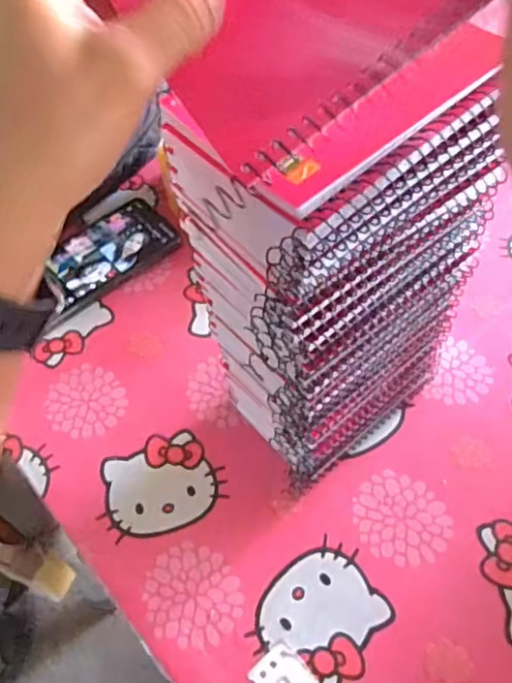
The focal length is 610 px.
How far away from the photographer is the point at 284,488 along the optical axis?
0.438m

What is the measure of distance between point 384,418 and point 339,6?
0.313 metres

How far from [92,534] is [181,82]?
0.325m

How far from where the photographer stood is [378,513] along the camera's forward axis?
0.431 m

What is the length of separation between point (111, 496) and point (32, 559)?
454 millimetres

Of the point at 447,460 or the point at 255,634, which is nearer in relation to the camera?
the point at 255,634

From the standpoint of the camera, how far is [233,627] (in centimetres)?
39.2

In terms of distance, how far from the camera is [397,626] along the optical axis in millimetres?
390

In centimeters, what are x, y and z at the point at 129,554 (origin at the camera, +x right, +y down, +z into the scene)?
(-8.8, 14.8, 41.9)

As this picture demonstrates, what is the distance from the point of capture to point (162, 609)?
398mm

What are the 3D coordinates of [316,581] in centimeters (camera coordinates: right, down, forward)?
(4.0, 16.0, 40.7)

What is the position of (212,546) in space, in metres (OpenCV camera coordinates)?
(-0.031, 0.142, 0.421)

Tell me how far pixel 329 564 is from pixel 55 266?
345 mm

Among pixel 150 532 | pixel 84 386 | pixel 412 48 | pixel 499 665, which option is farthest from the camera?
pixel 84 386

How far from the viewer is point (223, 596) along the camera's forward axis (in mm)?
403

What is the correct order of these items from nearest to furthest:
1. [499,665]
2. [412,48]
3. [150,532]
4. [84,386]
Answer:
[412,48]
[499,665]
[150,532]
[84,386]

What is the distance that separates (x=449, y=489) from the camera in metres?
0.440

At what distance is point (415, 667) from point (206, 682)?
5.05 inches

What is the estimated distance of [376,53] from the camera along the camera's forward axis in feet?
0.682

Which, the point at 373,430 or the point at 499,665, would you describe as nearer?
the point at 499,665

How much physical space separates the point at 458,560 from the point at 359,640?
0.280 ft

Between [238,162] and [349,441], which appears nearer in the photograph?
[238,162]

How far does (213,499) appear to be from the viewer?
0.439 metres
